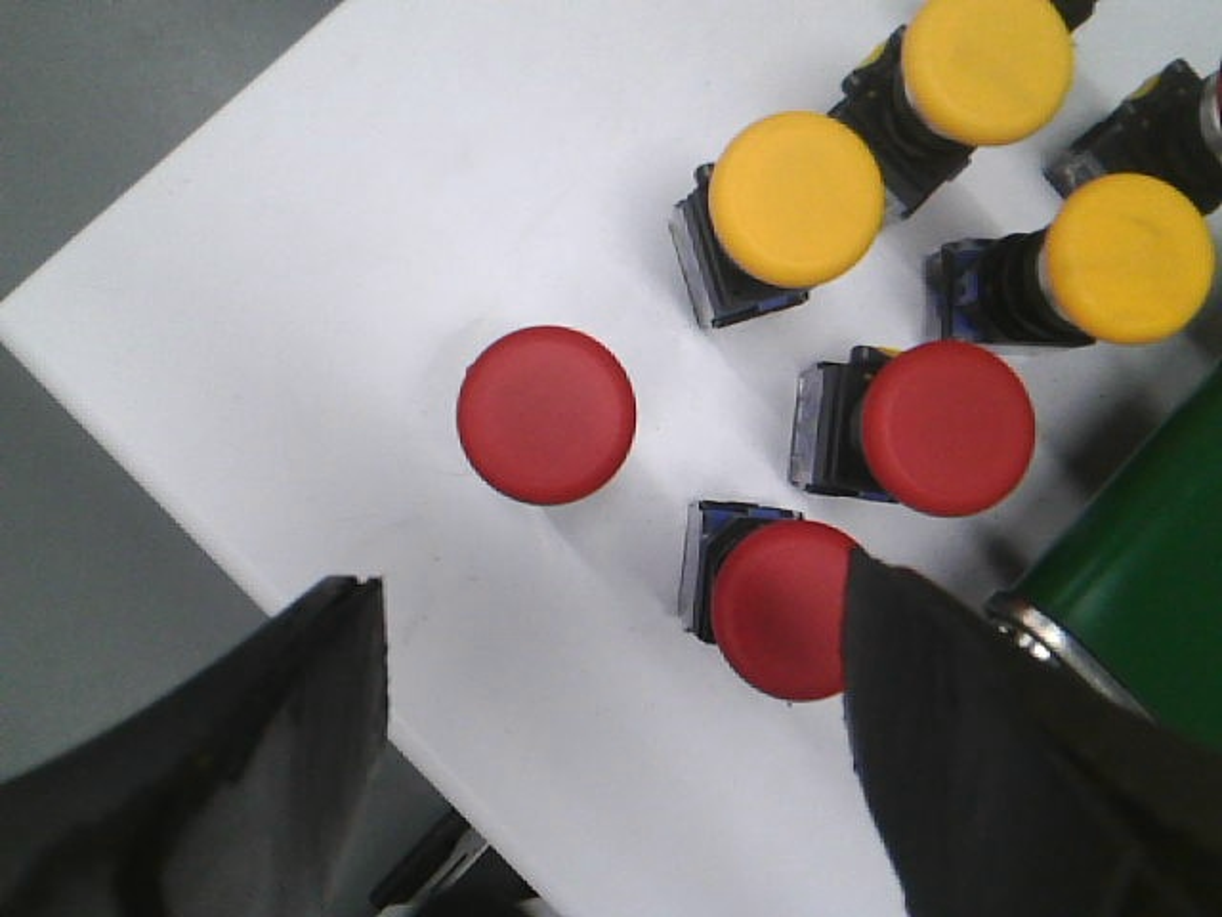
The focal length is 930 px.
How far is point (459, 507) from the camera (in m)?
0.27
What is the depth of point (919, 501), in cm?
20.5
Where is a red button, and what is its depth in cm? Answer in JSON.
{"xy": [545, 400], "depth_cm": 19.7}
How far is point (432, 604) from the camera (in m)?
0.27
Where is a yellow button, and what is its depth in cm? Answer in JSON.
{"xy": [795, 190], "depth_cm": 20.3}
